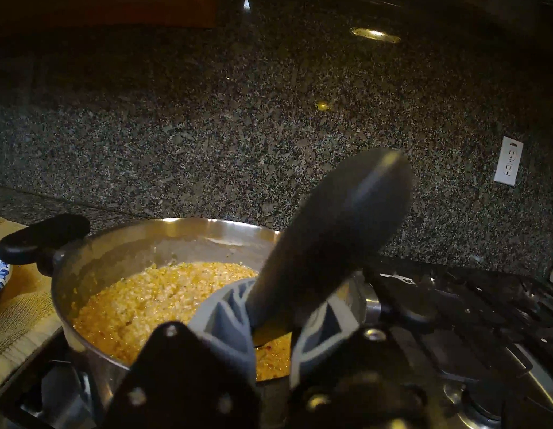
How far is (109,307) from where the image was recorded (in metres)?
0.176

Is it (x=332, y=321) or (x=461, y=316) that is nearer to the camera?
(x=332, y=321)

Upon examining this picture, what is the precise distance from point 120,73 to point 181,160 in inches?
10.03

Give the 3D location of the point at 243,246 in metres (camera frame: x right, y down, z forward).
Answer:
(-0.035, 0.035, 0.277)

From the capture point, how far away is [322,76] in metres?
0.541

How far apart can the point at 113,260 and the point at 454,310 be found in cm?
47.2

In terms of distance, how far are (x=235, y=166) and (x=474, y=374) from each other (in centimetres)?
54.9

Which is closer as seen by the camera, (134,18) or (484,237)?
(134,18)

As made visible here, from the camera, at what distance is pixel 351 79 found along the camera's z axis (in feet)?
1.770

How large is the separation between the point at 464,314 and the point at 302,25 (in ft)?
2.055

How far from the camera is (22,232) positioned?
14.9 centimetres

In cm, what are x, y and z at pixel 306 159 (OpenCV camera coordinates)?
(6.7, -12.4, 58.6)

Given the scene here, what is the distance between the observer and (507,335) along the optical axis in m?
0.328

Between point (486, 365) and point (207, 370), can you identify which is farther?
point (486, 365)

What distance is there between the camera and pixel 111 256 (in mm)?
202

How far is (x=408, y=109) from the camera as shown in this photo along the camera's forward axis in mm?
550

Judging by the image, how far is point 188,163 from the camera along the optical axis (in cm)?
59.6
